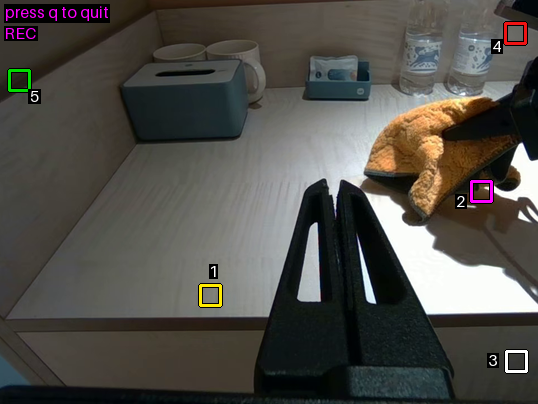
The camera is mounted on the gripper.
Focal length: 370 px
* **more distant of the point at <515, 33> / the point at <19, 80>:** The point at <515, 33>.
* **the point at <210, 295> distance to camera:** 34 centimeters.
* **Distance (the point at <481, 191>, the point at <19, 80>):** 51 centimeters.
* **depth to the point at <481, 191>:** 41 centimeters.
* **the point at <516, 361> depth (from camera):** 33 centimeters.
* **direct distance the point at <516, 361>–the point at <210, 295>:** 30 centimeters.
